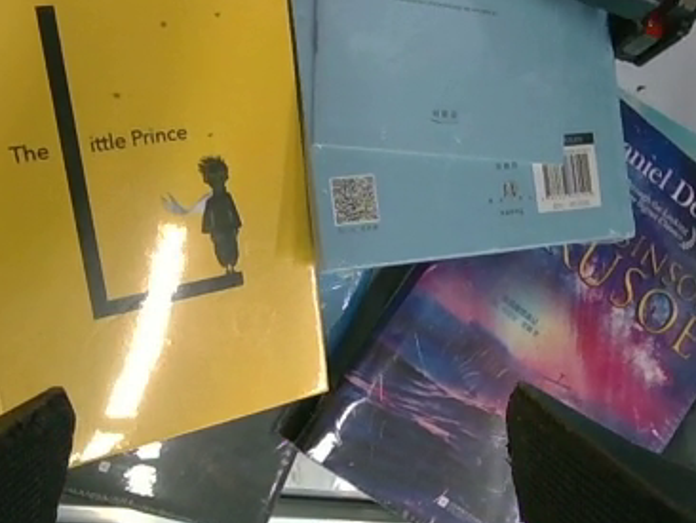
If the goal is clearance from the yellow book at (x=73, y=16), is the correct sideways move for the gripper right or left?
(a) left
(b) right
b

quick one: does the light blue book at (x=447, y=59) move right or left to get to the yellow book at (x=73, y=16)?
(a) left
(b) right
a

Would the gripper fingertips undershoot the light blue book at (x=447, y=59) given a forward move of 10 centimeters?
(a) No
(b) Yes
b

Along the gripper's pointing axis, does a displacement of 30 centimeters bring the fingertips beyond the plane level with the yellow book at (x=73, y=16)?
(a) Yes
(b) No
a

